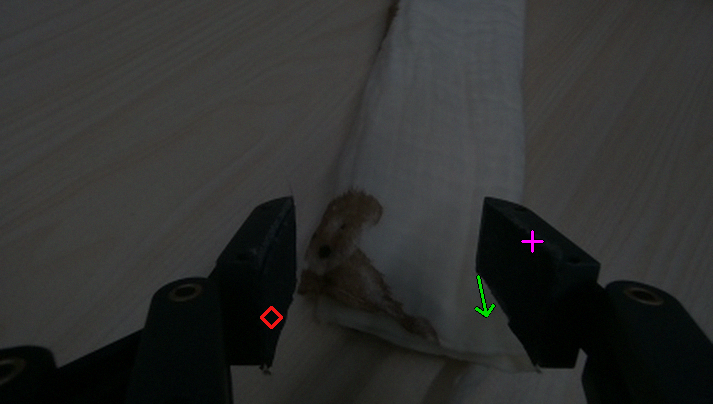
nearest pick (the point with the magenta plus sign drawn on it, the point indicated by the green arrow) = point with the magenta plus sign drawn on it
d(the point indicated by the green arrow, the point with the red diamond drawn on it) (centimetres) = 9.1
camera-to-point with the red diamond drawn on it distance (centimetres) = 7.5
